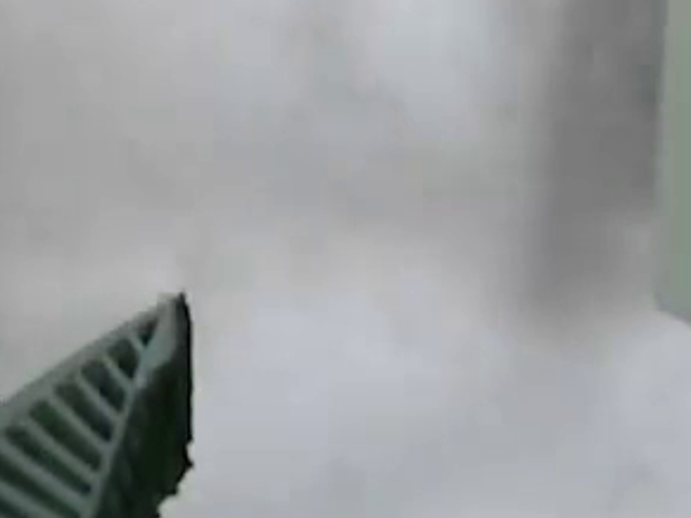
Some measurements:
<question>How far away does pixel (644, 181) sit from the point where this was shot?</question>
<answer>I'd estimate 141 millimetres.</answer>
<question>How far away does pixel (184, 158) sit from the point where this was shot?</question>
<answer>I'd estimate 132 millimetres.</answer>
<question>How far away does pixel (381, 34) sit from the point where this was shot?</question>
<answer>I'd estimate 127 millimetres.</answer>
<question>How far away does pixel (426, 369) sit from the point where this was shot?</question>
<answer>I'd estimate 152 millimetres.</answer>
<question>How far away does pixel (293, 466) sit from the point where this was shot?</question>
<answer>I'd estimate 158 millimetres.</answer>
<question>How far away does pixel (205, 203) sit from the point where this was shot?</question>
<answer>I'd estimate 136 millimetres.</answer>
